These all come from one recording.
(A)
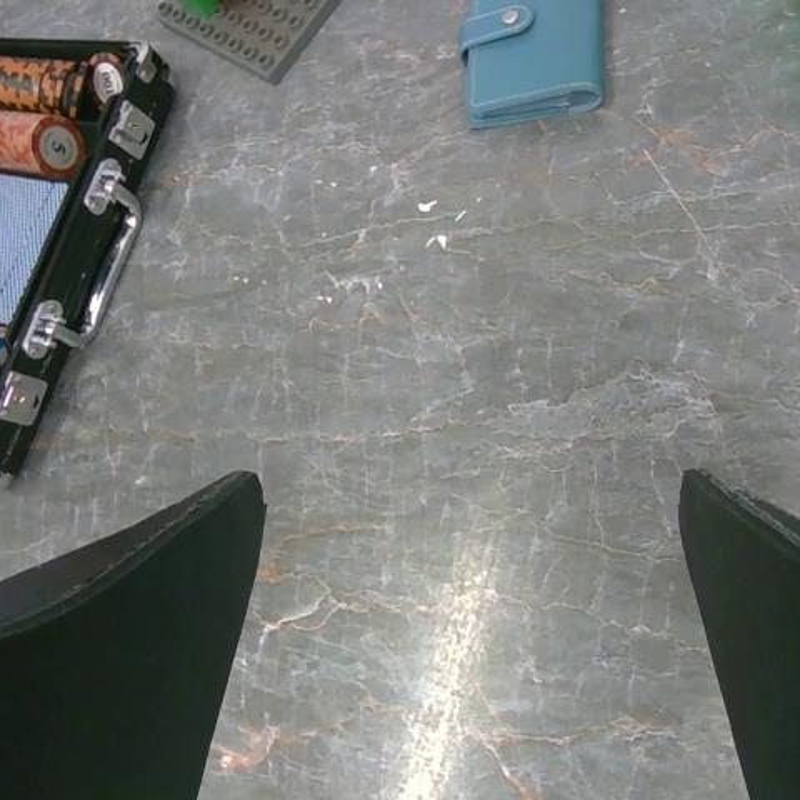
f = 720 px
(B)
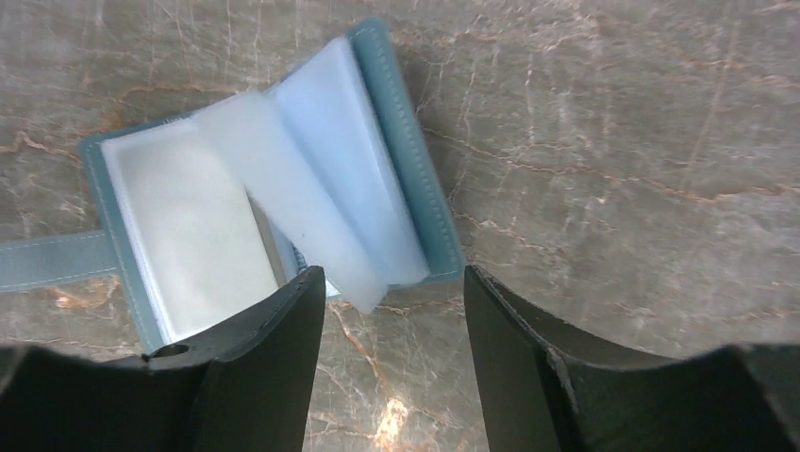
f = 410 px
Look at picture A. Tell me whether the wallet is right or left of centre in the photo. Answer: right
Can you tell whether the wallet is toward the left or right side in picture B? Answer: left
